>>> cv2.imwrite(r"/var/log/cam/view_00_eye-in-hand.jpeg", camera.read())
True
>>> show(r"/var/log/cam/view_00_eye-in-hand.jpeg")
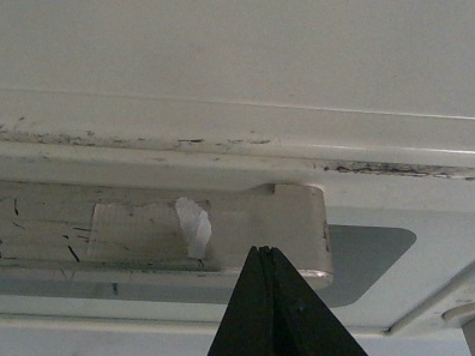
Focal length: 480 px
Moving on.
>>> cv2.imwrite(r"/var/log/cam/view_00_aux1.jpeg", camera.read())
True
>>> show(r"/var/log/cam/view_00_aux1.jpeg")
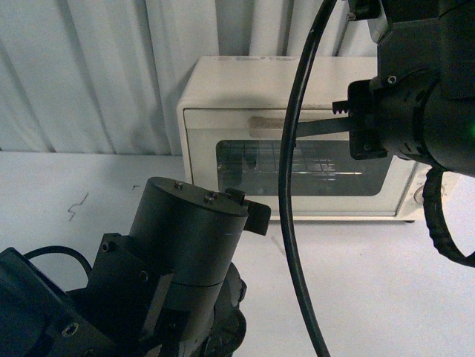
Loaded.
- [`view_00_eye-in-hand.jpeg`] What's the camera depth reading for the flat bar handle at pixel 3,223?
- 108 millimeters
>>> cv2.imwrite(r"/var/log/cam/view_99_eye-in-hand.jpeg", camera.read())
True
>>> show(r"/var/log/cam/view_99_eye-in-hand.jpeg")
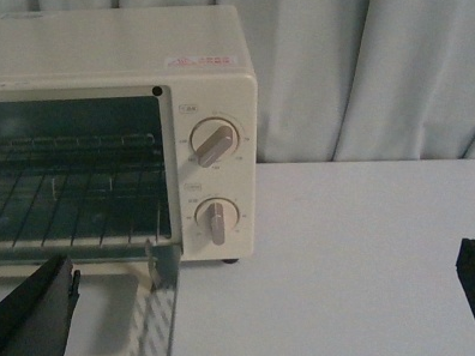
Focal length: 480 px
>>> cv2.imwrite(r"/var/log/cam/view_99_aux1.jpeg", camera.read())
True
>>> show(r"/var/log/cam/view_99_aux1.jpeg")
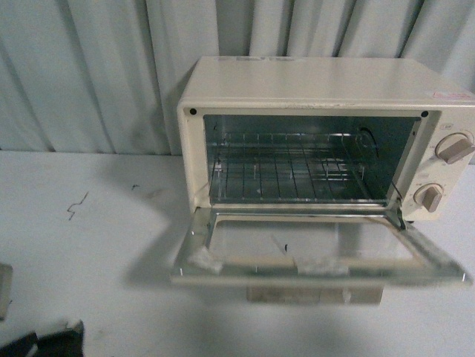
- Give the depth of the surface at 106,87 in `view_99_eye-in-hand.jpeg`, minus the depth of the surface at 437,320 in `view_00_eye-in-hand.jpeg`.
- 74 millimeters
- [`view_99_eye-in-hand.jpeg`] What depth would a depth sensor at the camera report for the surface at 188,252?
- 397 millimeters
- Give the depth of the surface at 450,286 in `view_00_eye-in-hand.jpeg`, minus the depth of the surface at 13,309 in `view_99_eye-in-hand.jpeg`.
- 128 millimeters
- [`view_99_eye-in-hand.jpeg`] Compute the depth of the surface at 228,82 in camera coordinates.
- 318 millimeters
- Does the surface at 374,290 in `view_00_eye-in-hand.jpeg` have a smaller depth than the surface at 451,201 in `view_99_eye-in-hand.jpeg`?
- yes
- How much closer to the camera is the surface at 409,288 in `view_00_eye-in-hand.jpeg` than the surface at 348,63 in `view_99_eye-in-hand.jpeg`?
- 315 millimeters
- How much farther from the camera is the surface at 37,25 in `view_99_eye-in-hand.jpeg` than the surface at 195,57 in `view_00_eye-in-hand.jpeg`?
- 304 millimeters
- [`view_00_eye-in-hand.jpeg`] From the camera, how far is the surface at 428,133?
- 118 millimeters
